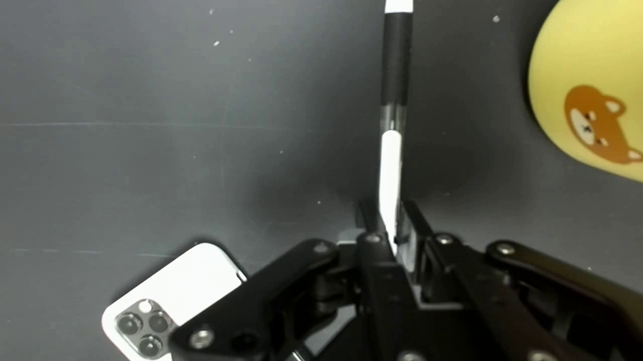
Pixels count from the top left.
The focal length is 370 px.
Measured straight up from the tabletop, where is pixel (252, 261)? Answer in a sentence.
Pixel (252, 261) is 0.000 metres above the tabletop.
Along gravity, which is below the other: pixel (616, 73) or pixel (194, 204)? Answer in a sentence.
Of pixel (616, 73) and pixel (194, 204), pixel (194, 204) is lower.
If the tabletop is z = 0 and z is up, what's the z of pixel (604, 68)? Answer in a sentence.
Pixel (604, 68) is 0.055 metres above the tabletop.
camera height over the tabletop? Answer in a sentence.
The lens's height over the tabletop is 0.171 metres.
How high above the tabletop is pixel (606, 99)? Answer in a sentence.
Pixel (606, 99) is 0.057 metres above the tabletop.
